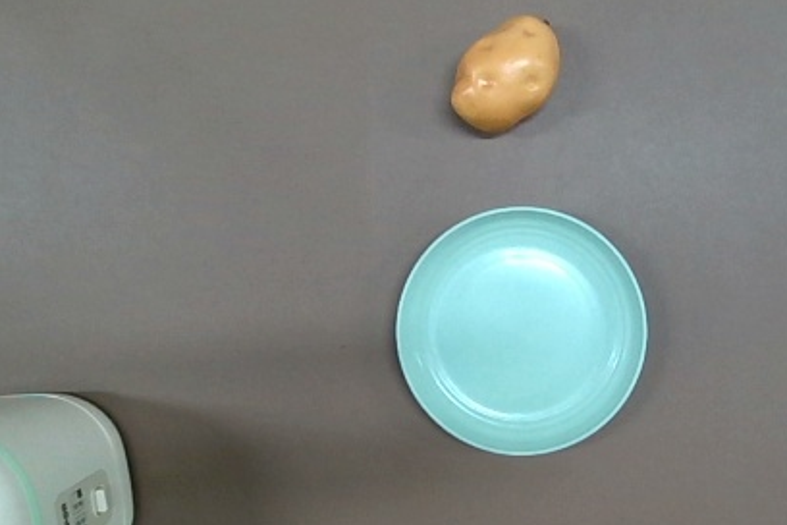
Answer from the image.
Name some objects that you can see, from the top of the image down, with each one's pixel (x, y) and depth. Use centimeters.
brown potato: [512, 70], 53.5 cm
turquoise plate: [521, 331], 60.3 cm

